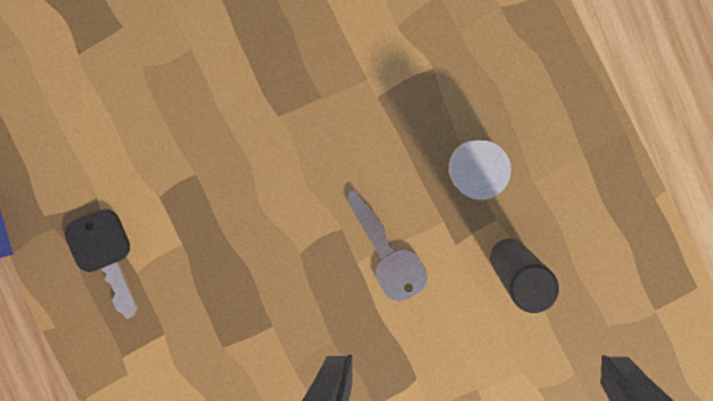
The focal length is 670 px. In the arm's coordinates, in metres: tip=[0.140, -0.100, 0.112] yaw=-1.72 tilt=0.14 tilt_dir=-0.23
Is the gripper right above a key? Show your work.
Key: at (392, 260)
Where the gripper would land: (441, 238)
Offset right in the picture ~ -0.021 m
Offset up in the picture ~ -0.009 m
Picture right, in the arm's axes = (cos(yaw), sin(yaw)) = (cos(-1.72), sin(-1.72)) = (-0.149, -0.989)
Picture up, in the arm's axes = (-sin(yaw), cos(yaw)) = (0.989, -0.149)
Move = offset right * picture right + offset up * picture up = -0.021 * (-0.149, -0.989) + (-0.009) * (0.989, -0.149) = (-0.006, 0.022) m
New position = tip + move = (0.140, -0.100) + (-0.006, 0.022) = (0.134, -0.078) m
Length of the move = sqrt((-0.006)**2 + 0.022**2) = 0.023 m
Lined up (within 0.02 m)? 0.023 >= 0.02, so no
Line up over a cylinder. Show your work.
Cylinder: at (525, 276)
Where the gripper would land: (441, 238)
Offset right in the picture ~ 0.027 m
Offset up in the picture ~ -0.004 m
Picture right, in the arm's axes = (cos(yaw), sin(yaw)) = (cos(-1.72), sin(-1.72)) = (-0.149, -0.989)
Picture up, in the arm's axes = (-sin(yaw), cos(yaw)) = (0.989, -0.149)
Move = offset right * picture right + offset up * picture up = 0.027 * (-0.149, -0.989) + (-0.004) * (0.989, -0.149) = (-0.008, -0.026) m
New position = tip + move = (0.140, -0.100) + (-0.008, -0.026) = (0.132, -0.126) m
Length of the move = sqrt((-0.008)**2 + (-0.026)**2) = 0.027 m
Lined up to begin with (within 0.02 m)? 0.027 >= 0.02, so no
